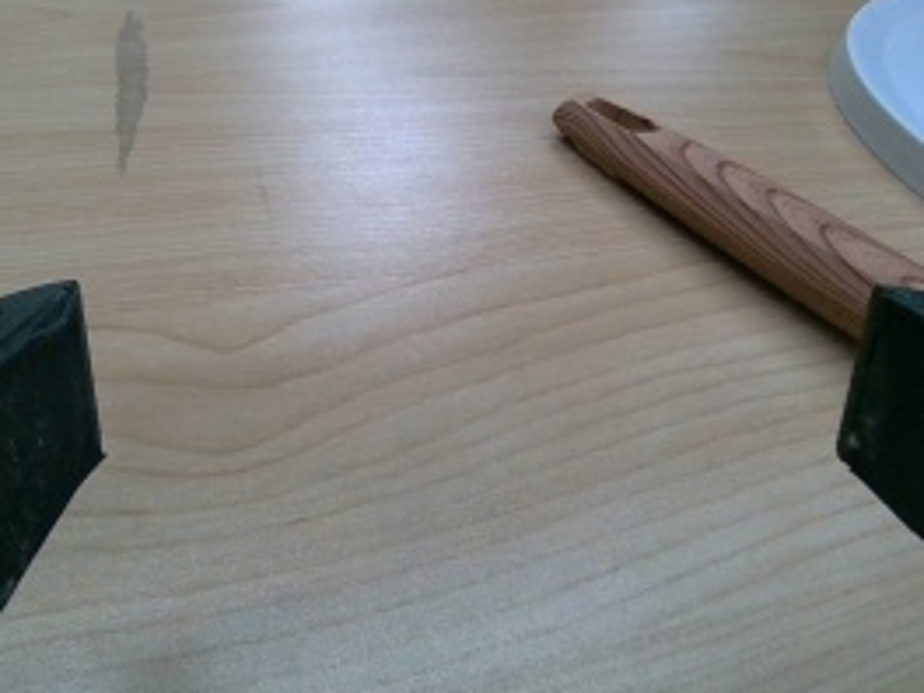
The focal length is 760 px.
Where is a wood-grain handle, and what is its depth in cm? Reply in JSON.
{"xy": [799, 246], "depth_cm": 17.2}
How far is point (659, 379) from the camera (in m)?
0.160
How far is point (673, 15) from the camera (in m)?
0.291
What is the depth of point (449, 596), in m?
0.124
